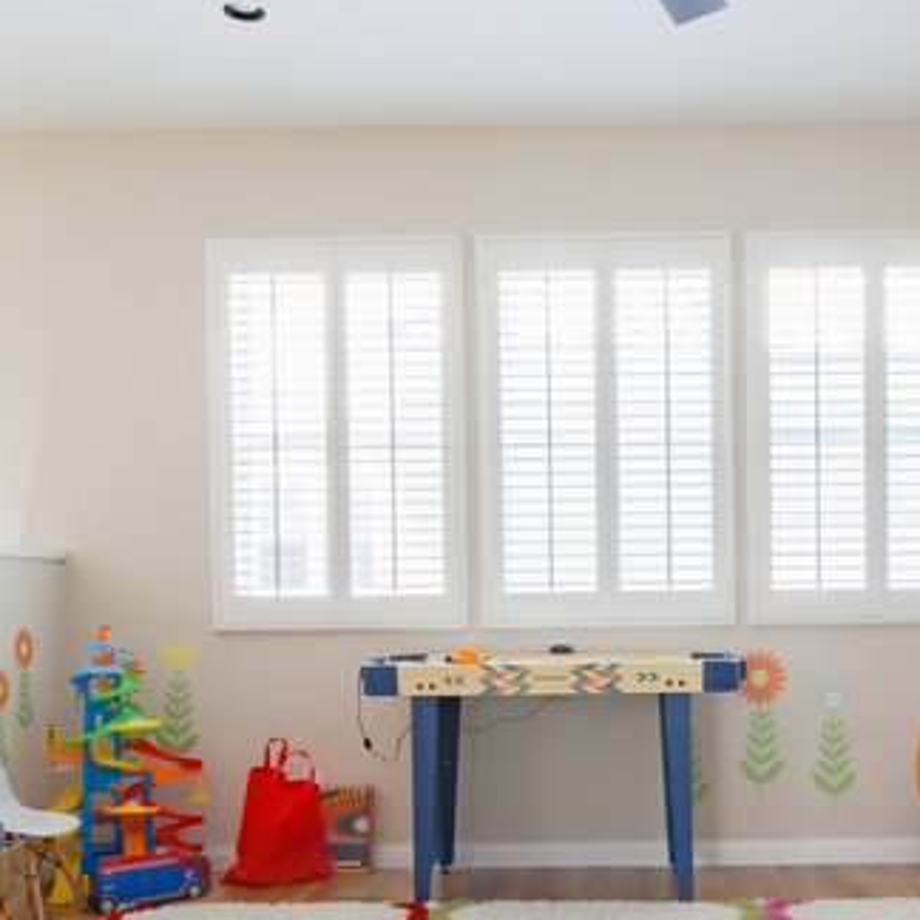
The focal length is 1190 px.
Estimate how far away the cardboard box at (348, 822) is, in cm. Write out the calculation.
Endpoints: (348, 784), (348, 871)
Real size ≈ 30.5 cm
Size in the image = 871 − 784 = 87 px
Distance from the camera = focal length × real size ÷ size in the image = 1190 × 30.5 ÷ 87 = 417.2 cm
